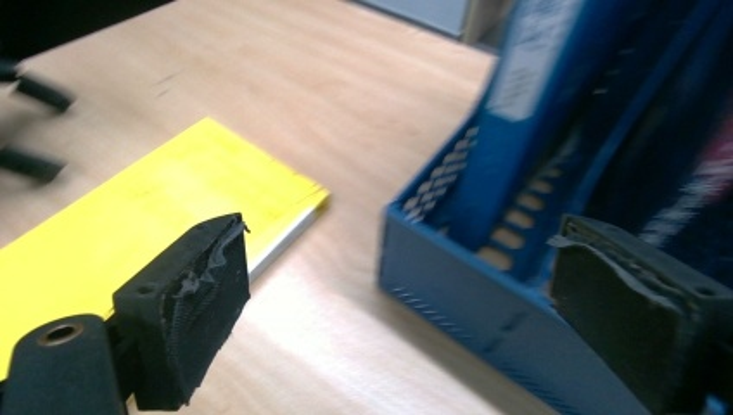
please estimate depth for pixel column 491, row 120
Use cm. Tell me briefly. The distance between the lens and pixel column 491, row 120 is 20.1 cm.
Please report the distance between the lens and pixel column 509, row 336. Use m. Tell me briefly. Pixel column 509, row 336 lies at roughly 0.202 m from the camera.
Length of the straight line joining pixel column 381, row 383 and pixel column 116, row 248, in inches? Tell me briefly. Between pixel column 381, row 383 and pixel column 116, row 248, the distance is 8.1 in.
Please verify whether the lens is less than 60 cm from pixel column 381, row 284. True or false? True
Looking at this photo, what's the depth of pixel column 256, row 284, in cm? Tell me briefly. In this image, the depth of pixel column 256, row 284 is roughly 26.9 cm.
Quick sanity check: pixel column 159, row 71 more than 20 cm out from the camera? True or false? True
